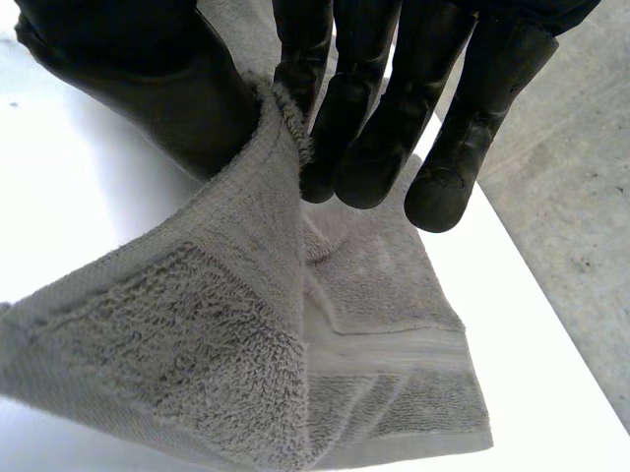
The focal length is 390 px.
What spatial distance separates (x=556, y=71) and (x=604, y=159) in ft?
0.536

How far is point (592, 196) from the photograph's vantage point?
0.584m

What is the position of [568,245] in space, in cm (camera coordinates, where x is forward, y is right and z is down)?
(60.9, 40.7, 2.0)

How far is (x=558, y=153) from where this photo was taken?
61.7 centimetres

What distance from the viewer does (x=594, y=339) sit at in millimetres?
585

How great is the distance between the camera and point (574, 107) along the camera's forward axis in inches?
23.62

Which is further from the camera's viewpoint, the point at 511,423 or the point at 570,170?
the point at 570,170

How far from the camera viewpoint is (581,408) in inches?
20.77

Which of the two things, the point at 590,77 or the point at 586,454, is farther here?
the point at 590,77

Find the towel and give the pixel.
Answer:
(227, 334)

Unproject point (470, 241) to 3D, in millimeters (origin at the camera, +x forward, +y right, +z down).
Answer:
(593, 243, 13)

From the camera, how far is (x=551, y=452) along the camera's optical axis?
1.494 ft

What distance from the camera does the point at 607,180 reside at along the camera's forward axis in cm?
57.0

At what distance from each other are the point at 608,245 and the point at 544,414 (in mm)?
272

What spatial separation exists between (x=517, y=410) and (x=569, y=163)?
1.276 feet

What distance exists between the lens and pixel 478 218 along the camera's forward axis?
645 mm

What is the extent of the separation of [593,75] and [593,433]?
51.5 cm
